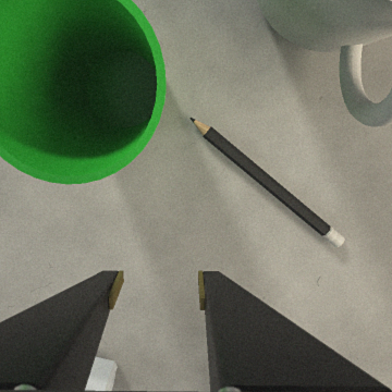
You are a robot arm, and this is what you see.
The cup at [63, 81] appears at a camera distance of 20.1 centimetres.
A string stretched from the pencil at [269, 183] to the spot at pixel [184, 370] would measure 14.1 centimetres.
Of the spot at pixel [306, 66] and the spot at pixel [184, 370], the camera is closer to the spot at pixel [306, 66].
The Euclidean distance from the cup at [63, 81] to the spot at pixel [157, 387] measures 20.9 centimetres.
